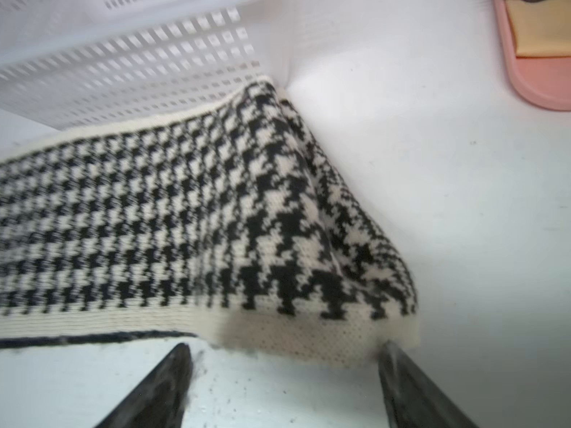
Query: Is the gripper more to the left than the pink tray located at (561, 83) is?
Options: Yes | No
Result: Yes
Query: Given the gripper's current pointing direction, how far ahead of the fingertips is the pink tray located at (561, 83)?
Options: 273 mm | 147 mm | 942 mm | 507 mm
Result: 147 mm
